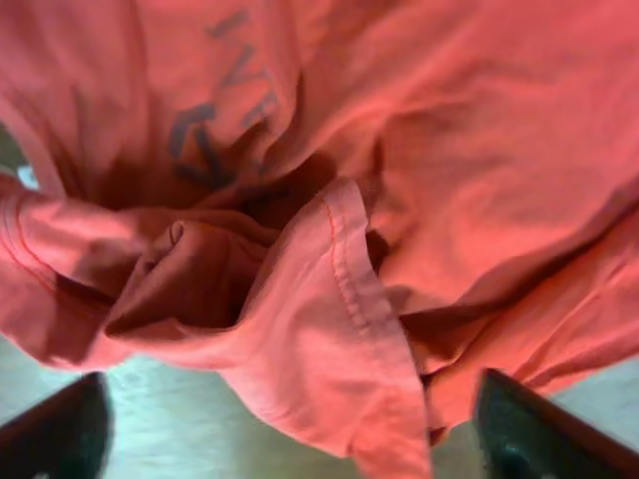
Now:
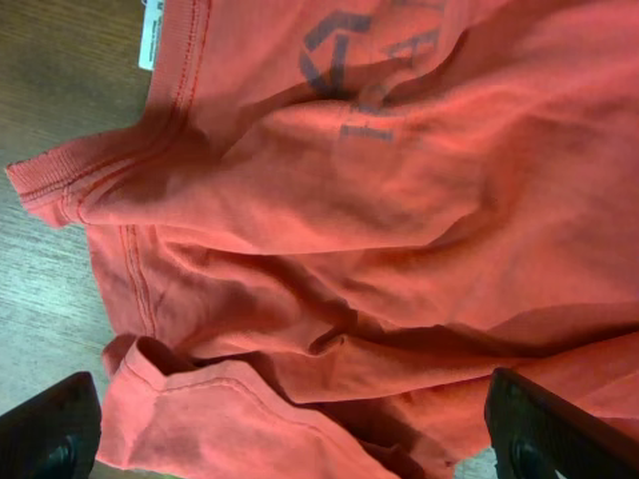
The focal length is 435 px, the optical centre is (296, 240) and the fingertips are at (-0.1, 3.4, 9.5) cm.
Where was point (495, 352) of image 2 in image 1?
[473, 317]
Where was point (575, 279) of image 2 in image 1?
[510, 234]
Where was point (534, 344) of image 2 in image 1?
[497, 298]
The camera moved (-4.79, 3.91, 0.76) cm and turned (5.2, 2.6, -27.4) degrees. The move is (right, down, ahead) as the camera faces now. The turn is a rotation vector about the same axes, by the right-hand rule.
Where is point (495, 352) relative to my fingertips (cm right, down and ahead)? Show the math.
In image 1: (473, 317)
Lens distortion: small
Corrected for the turn = (473, 317) rotated by (-5.2, -2.6, 27.4) degrees = (391, 425)
Disparity in x = 391 − 495 = -104 px
Pixels from centre = 391 − 296 = 95 px
Depth = (focal length × move right − pixels from centre × move ahead) ÷ disparity = (435 × (-4.79) − 95 × 0.76) ÷ (-104) = (-2083.65 − 72.2) ÷ (-104) = -2155.85 ÷ (-104) = 20.7 cm
Right of the camera = (x − centre x) × depth ÷ focal length = (495 − 296) × 20.7 ÷ 435 = 9.5 cm
Down from the camera = (y − centre y) × depth ÷ focal length = (352 − 240) × 20.7 ÷ 435 = 5.3 cm
From the fingertips = (right, down, depth) − fingertips = (9.5, 5.3, 20.7) − (-0.1, 3.4, 9.5) = (9.6, 1.9, 11.2) cm
Is that point where the fingertips would close? no
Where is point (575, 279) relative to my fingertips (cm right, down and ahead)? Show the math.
In image 1: (510, 234)
Lens distortion: small
Corrected for the turn = (510, 234) rotated by (-5.2, -2.6, 27.4) degrees = (459, 366)
Disparity in x = 459 − 575 = -116 px
Pixels from centre = 459 − 296 = 163 px
Depth = (focal length × move right − pixels from centre × move ahead) ÷ disparity = (435 × (-4.79) − 163 × 0.76) ÷ (-116) = (-2083.65 − 123.88) ÷ (-116) = -2207.53 ÷ (-116) = 19.0 cm
Right of the camera ≈ 12.4 cm
Down from the camera ≈ 1.7 cm
From the fingertips = (right, down, depth) − fingertips = (12.4, 1.7, 19.0) − (-0.1, 3.4, 9.5) = (12.5, -1.7, 9.5) cm
Is that point where the fingertips would close? no
